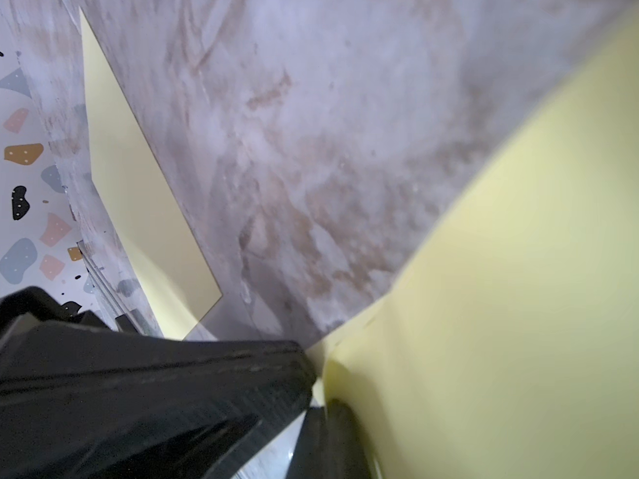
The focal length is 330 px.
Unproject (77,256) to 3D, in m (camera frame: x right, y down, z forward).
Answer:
(-0.372, 0.024, 0.518)

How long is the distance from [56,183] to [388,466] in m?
0.566

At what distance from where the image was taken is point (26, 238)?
47.2 cm

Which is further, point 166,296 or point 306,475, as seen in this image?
point 166,296

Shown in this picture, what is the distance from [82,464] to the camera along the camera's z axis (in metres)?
0.072

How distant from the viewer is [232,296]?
130 millimetres

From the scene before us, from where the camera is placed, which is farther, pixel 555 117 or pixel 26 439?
pixel 26 439

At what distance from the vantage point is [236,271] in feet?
0.393

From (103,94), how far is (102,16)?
42 millimetres

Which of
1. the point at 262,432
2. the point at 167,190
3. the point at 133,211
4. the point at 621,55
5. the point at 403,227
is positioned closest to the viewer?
the point at 621,55

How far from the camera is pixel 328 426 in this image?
0.278ft

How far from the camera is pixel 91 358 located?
0.288 ft

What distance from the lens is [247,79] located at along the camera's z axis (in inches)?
3.17

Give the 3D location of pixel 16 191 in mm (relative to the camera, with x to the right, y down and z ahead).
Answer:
(-405, -60, 451)

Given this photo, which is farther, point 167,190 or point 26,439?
point 167,190

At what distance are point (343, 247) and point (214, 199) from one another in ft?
0.198

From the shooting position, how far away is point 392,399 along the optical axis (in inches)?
3.02

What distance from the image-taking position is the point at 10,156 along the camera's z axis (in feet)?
1.434

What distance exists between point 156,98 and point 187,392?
0.099m

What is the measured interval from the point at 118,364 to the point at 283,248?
0.050 m

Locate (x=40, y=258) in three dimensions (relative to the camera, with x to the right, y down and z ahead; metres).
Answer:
(-0.405, 0.026, 0.491)

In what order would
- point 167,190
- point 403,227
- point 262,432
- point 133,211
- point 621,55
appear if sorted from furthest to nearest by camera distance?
point 133,211 > point 167,190 > point 262,432 > point 403,227 > point 621,55

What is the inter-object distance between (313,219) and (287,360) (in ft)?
0.124
